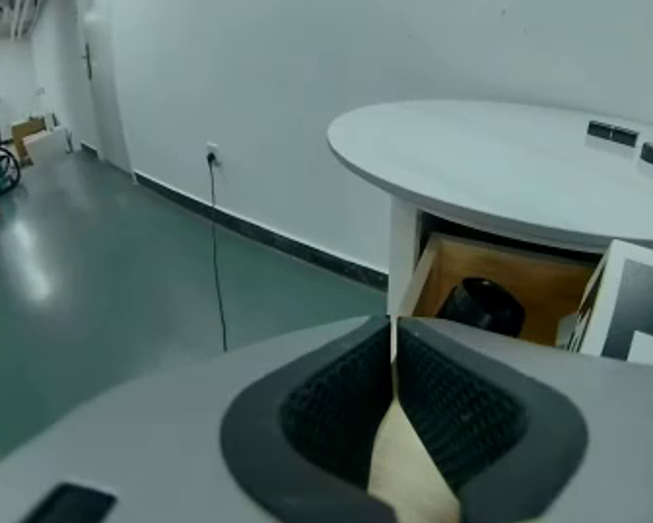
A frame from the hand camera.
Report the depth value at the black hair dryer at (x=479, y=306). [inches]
9.4 inches
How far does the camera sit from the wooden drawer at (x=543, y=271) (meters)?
0.293 meters
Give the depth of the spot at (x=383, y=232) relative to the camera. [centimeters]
100.2 centimeters
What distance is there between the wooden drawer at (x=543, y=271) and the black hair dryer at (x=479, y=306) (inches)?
5.2 inches
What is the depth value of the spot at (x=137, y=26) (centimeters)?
132.0 centimeters
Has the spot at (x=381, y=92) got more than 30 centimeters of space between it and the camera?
yes
